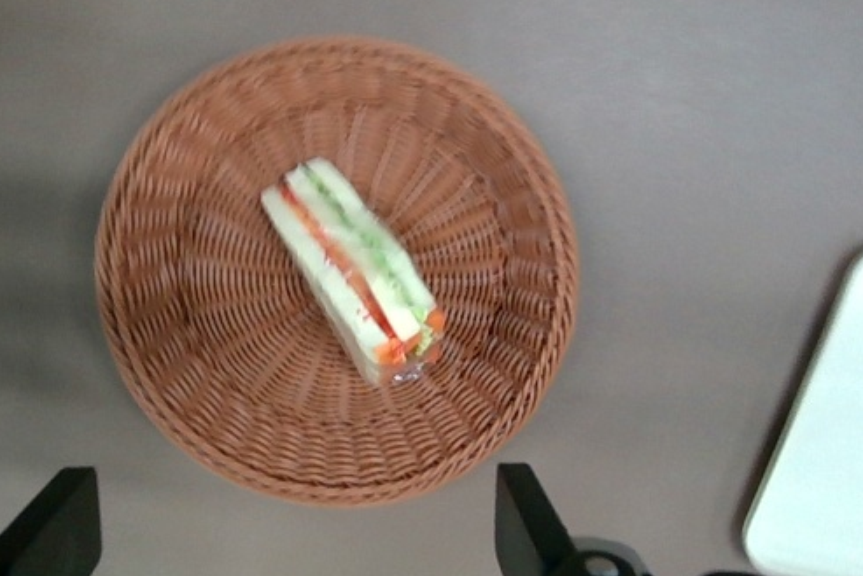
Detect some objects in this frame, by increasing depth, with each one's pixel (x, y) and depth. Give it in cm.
1. wrapped sandwich: [370, 289], 38.0 cm
2. brown wicker basket: [210, 326], 46.0 cm

